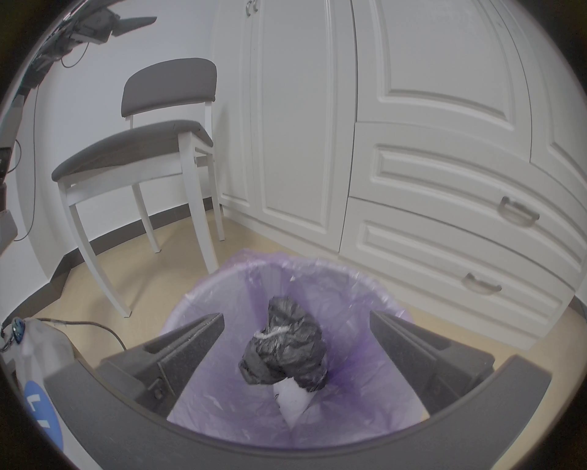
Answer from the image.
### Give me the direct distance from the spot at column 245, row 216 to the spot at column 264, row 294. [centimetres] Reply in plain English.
I get 65 centimetres.

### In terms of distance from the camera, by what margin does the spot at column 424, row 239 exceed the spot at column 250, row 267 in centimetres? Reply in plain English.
Around 11 centimetres, I think.

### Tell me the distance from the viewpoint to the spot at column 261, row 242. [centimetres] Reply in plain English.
It's 71 centimetres away.

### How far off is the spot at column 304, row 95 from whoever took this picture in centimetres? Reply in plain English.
About 35 centimetres.

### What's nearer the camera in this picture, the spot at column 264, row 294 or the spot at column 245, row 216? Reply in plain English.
The closer one is the spot at column 264, row 294.

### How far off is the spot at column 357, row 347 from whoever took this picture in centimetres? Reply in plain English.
15 centimetres.

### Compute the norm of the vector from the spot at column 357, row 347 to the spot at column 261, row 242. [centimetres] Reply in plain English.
Best guess: 60 centimetres.

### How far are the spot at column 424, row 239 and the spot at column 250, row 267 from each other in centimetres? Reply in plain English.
That's roughly 37 centimetres.

